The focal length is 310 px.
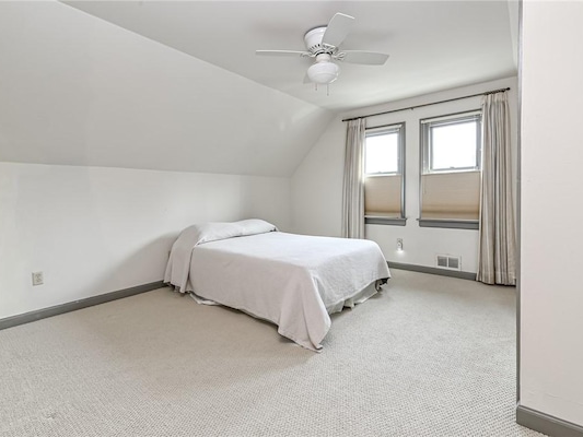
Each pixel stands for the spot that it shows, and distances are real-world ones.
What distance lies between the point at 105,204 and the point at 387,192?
3.50 meters

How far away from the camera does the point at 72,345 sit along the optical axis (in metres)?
2.20

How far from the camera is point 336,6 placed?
203 centimetres

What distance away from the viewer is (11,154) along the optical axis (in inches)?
98.0

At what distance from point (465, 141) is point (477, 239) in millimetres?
1210

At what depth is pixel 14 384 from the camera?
176 centimetres

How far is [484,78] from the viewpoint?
3.56m

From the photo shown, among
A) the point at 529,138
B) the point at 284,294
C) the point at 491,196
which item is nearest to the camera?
the point at 529,138

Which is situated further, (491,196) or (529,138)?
(491,196)

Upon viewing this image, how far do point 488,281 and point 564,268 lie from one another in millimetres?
2594

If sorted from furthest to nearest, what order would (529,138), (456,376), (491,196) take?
1. (491,196)
2. (456,376)
3. (529,138)

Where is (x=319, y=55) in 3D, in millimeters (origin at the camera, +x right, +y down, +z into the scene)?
(209, -1219, 2350)

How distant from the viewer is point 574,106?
1333mm

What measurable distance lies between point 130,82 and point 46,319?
2163 mm

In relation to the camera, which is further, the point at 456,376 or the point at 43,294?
the point at 43,294

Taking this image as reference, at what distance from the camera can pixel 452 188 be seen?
3974mm

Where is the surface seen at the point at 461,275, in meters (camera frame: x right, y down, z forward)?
(2.08, 0.71, 3.93)

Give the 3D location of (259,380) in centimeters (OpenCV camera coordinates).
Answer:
(-19, 94, 182)

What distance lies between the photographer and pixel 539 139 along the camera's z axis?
4.62 feet

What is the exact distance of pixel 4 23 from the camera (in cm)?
181

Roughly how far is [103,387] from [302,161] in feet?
14.1

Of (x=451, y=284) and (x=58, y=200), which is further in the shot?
(x=451, y=284)

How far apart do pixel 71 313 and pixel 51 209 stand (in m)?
0.96
